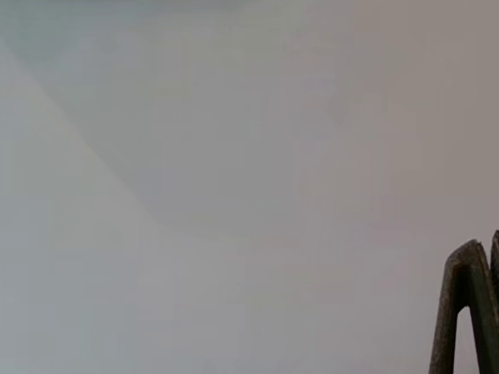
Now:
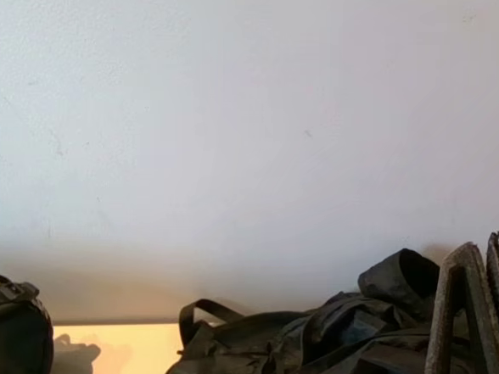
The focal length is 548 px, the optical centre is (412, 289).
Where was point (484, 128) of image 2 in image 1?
[341, 365]
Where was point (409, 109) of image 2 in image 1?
[267, 360]
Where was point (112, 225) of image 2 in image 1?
out of view
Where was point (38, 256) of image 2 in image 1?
out of view
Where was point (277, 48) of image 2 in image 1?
[122, 331]
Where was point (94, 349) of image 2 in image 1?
out of view
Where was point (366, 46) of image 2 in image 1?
[219, 320]
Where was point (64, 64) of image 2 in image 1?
out of view
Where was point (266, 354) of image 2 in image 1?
out of view
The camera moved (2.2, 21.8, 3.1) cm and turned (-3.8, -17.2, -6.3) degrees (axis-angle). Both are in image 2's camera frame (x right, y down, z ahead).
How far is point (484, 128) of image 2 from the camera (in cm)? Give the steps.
Match in image 1: (341, 365)
Lens distortion: small
Without the rotation = (341, 365) rotated by (3.8, 17.2, 6.3) degrees = (501, 329)
Disparity in y = 329 - 128 = 201 px
Pixels from centre = 329 - 289 = 40 px
Depth = (focal length * move down - pixels from centre * move ahead) / disparity = (548 * 21.8 - 40 * 3.1) / 201 = (11946.4 - 124) / 201 = 11822.4 / 201 = 58.8 cm
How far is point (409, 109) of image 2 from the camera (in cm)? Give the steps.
Match in image 1: (267, 360)
Lens distortion: small
Without the rotation = (267, 360) rotated by (3.8, 17.2, 6.3) degrees = (430, 315)
Disparity in y = 315 - 109 = 206 px
Pixels from centre = 315 - 289 = 26 px
Depth = (focal length * move down - pixels from centre * move ahead) / disparity = (548 * 21.8 - 26 * 3.1) / 206 = (11946.4 - 80.6) / 206 = 11865.8 / 206 = 57.6 cm
